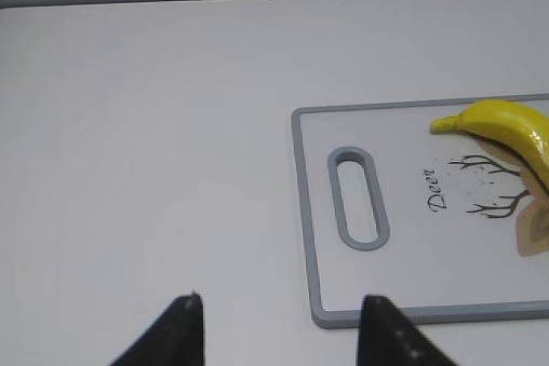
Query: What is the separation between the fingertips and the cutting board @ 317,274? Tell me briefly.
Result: The straight-line distance between the gripper tips and the cutting board @ 317,274 is 11.1 in.
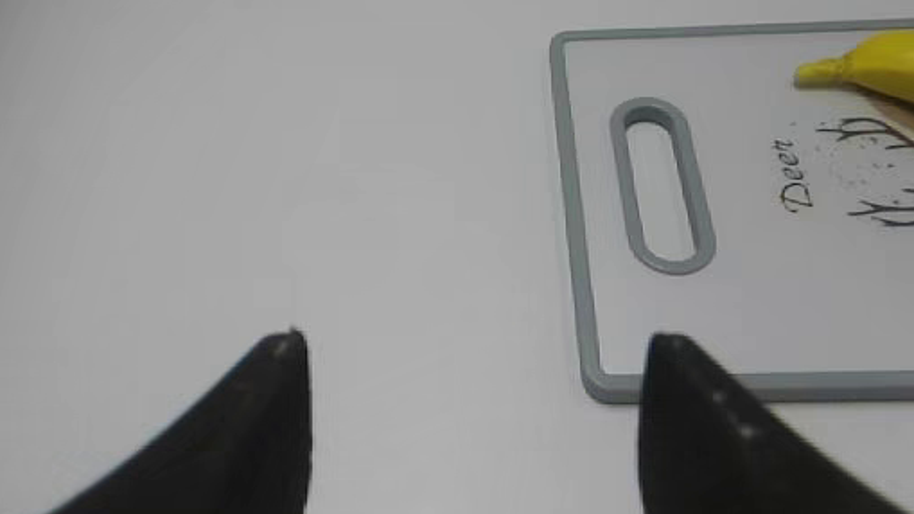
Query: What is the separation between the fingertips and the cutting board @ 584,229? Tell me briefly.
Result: The straight-line distance between the gripper tips and the cutting board @ 584,229 is 12.4 in.
